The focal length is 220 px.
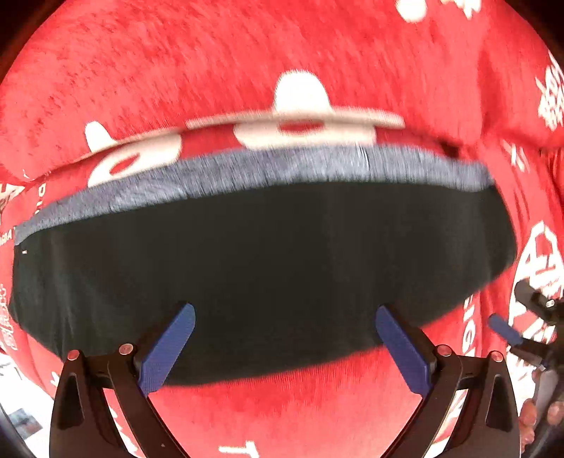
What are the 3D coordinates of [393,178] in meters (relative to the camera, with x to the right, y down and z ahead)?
(0.133, -0.072, 0.232)

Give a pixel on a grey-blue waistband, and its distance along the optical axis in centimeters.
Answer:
(254,173), 21.5 centimeters

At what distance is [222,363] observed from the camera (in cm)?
19.3

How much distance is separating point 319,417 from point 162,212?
0.997ft

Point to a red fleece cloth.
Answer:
[212, 63]

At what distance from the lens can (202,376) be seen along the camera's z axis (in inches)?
7.51

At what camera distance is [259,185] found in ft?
0.70

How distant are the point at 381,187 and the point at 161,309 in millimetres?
278

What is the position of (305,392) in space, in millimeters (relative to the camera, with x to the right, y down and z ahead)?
(25, 176, 200)

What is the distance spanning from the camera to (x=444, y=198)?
0.24 metres

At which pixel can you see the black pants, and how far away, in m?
(261, 271), 0.204 m

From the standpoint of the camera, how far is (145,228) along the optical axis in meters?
0.20

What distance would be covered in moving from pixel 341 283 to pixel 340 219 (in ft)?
0.22

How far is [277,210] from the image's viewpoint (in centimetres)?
21.3

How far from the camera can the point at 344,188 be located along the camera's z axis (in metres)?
0.22

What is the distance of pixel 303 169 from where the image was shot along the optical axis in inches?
8.69

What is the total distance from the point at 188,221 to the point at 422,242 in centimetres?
27.0
